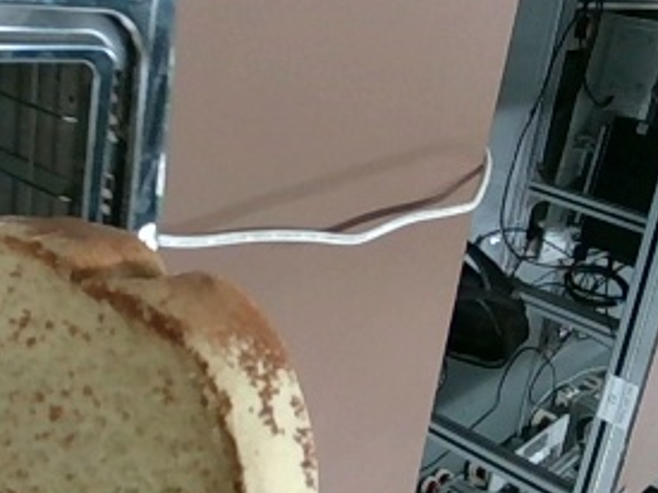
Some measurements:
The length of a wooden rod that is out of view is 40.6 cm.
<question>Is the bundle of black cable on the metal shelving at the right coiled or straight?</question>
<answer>Coiled</answer>
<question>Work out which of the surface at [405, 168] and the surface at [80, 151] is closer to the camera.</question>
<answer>The surface at [80, 151].</answer>
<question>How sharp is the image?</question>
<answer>Slightly soft and low in detail</answer>
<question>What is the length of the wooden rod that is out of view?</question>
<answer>The wooden rod is 40.6 cm long.</answer>
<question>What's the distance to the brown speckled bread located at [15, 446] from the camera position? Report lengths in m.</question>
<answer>0.187 metres.</answer>
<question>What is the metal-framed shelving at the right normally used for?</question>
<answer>It is used for storing equipment and other items.</answer>
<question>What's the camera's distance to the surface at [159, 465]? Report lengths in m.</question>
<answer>0.164 metres.</answer>
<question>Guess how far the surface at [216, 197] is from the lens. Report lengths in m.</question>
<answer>0.572 metres.</answer>
